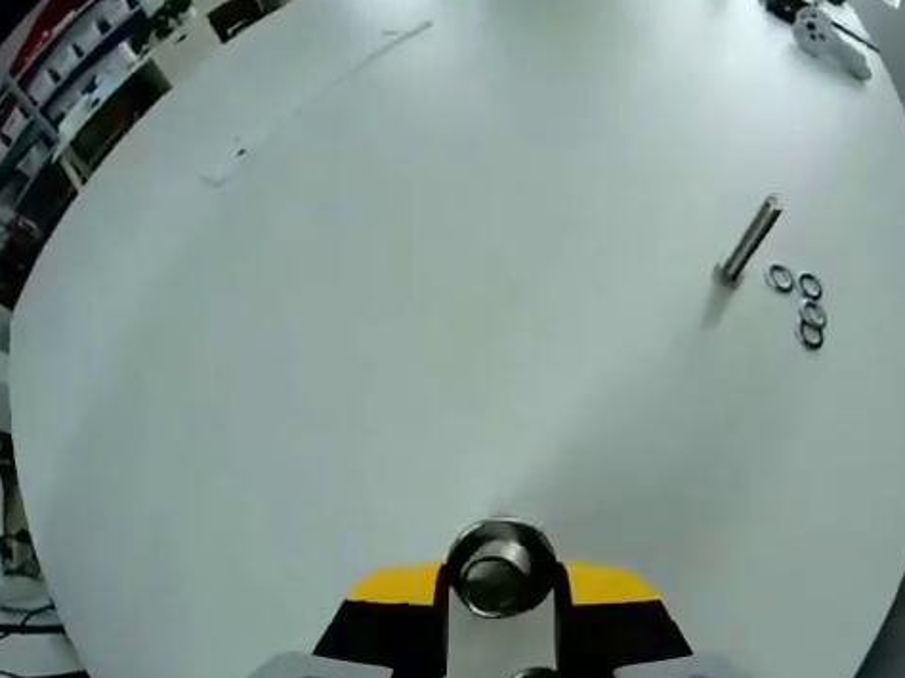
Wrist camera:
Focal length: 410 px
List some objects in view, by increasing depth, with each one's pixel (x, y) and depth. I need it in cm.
- metal bolt: [770, 211]; 12.6 cm
- metal ring: [812, 337]; 16.7 cm
- metal ring: [812, 312]; 17.1 cm
- metal ring: [778, 275]; 18.0 cm

